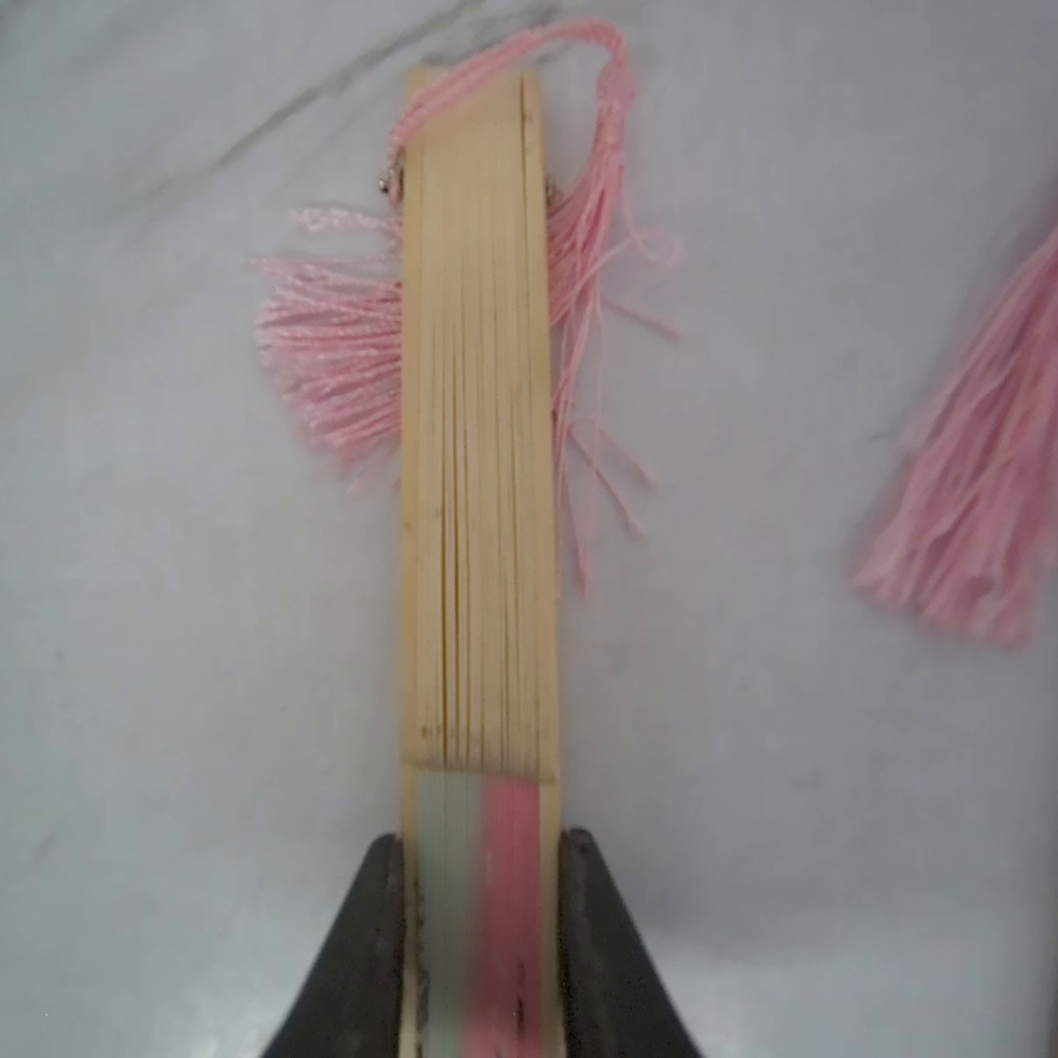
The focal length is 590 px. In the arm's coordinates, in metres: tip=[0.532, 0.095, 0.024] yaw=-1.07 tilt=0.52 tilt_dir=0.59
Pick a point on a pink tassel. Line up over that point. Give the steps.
Pink tassel: at (348, 362)
Going straight down, the gripper lands at: (491, 866)
Offset right in the picture ≈ -0.024 m
Offset up in the picture ≈ 0.076 m
Picture right, in the arm's axes = (cos(yaw), sin(yaw)) = (cos(-1.07), sin(-1.07)) = (0.480, -0.877)
Picture up, in the arm's axes = (-sin(yaw), cos(yaw)) = (0.877, 0.480)
Move = offset right × picture right + offset up × picture up = -0.024 × (0.480, -0.877) + 0.076 × (0.877, 0.480) = (0.055, 0.058) m
New position = tip + move = (0.532, 0.095) + (0.055, 0.058) = (0.587, 0.153) m
Length of the move = √(0.055² + 0.058²) = 0.080 m
Lined up before moving (within 0.02 m)? 0.080 ≥ 0.02, so no
